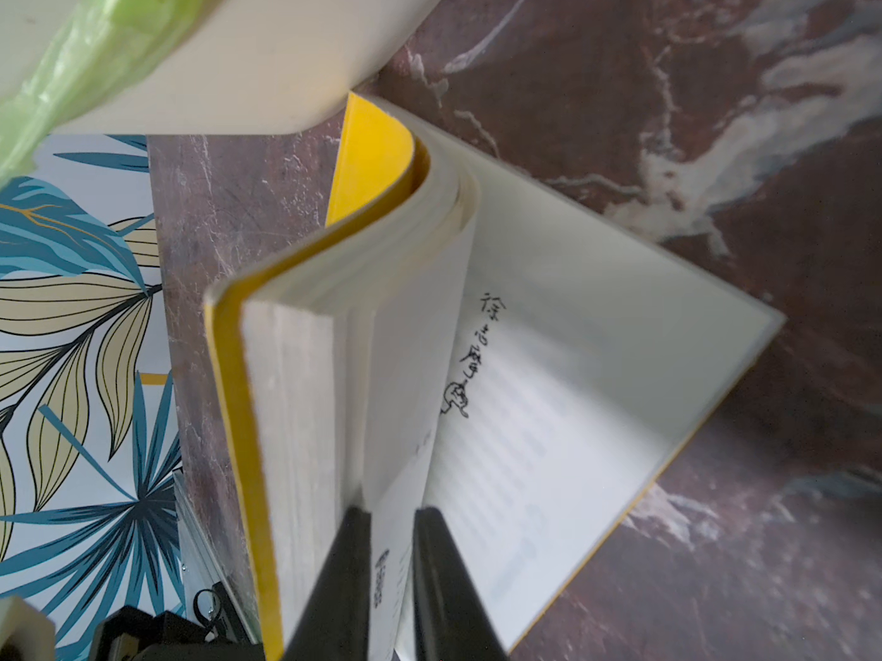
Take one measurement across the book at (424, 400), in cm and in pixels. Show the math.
Real size ≈ 13.3 cm
Opposite edges: (259, 624), (572, 202)
Size in the image = √((572 - 259)² + (624 - 202)²) = 525 px
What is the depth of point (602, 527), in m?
0.120
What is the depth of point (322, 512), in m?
0.086
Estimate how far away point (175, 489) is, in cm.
65.9
